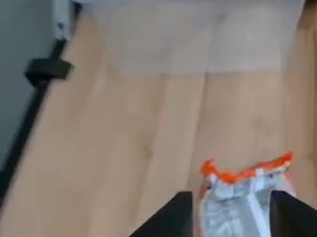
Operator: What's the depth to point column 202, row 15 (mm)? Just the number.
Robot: 381
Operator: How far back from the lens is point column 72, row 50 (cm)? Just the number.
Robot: 52.7
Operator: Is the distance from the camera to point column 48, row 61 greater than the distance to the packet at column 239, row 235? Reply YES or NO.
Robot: YES
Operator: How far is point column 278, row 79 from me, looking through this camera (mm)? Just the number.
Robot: 451
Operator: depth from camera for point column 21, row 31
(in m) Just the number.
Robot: 1.809
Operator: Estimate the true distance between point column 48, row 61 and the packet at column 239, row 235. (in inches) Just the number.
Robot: 13.1
